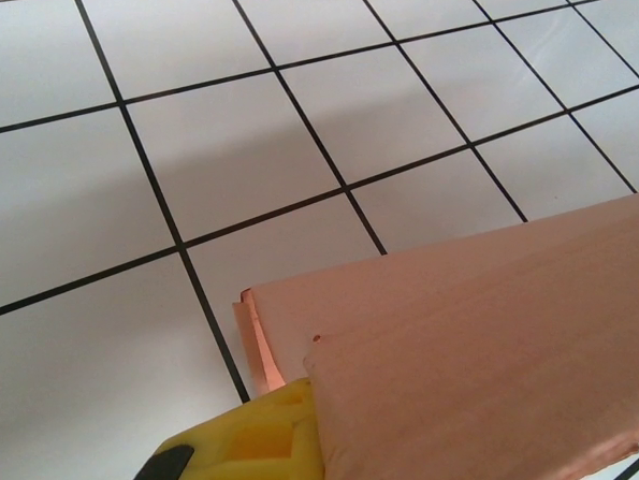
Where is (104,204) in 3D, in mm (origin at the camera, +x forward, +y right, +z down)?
(219, -112, -18)

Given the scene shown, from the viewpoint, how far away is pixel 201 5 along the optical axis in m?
0.30

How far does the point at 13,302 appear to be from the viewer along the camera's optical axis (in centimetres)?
19.1

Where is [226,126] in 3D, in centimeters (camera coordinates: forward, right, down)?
(25.6, -5.6, -6.8)

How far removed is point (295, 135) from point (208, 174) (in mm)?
60

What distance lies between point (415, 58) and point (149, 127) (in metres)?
0.20

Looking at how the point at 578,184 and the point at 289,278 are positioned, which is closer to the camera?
the point at 289,278

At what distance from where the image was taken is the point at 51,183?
8.62 inches

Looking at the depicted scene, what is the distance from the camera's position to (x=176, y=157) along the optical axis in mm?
240

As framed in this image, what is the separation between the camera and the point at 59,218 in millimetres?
212

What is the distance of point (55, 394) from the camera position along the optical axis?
17.8cm

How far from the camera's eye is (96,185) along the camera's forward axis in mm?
223

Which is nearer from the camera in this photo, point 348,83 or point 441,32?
point 348,83

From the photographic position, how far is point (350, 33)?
12.34 inches

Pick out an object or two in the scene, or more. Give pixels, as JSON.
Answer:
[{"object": "pink cardboard", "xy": [492, 351]}]

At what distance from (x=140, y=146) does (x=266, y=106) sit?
8.0 cm

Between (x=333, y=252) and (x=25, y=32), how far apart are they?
23.0 centimetres

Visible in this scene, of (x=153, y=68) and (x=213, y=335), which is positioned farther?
(x=153, y=68)
